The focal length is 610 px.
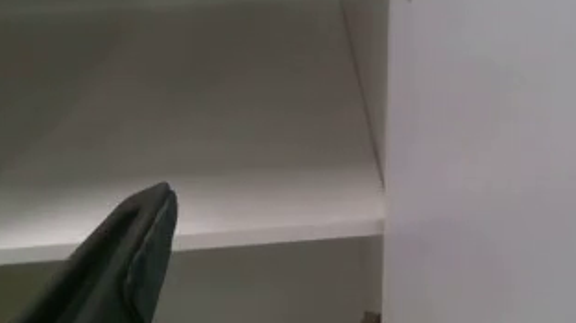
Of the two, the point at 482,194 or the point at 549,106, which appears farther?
the point at 482,194

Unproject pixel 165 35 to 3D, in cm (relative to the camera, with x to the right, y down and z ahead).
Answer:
(-13.7, -14.1, 73.5)

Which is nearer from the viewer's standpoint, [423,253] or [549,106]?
[549,106]

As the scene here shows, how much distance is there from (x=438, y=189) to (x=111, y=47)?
49.7 cm

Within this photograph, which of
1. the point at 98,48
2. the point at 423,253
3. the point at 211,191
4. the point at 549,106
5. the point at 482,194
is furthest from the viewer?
the point at 98,48

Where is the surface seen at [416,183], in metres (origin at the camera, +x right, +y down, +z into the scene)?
(0.080, 0.015, 0.372)

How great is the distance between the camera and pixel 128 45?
0.723 metres

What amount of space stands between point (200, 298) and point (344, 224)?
0.354m

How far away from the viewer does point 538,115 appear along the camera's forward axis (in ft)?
0.689

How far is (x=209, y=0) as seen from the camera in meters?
0.801

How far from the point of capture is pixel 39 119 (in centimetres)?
62.0

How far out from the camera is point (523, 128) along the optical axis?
0.729 ft

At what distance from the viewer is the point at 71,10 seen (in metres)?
0.798

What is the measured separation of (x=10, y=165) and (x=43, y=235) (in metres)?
0.106

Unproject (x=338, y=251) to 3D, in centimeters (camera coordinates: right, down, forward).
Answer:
(6.7, 12.1, 78.8)

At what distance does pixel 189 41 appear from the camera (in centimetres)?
72.1

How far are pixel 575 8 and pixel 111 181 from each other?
0.431m

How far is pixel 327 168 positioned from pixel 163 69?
24.7 cm

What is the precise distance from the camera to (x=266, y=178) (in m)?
0.523

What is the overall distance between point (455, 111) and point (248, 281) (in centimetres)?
53.7

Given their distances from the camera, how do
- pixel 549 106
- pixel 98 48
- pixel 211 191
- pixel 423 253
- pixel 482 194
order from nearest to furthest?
pixel 549 106, pixel 482 194, pixel 423 253, pixel 211 191, pixel 98 48

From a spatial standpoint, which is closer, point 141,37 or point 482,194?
point 482,194

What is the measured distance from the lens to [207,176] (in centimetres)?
53.2
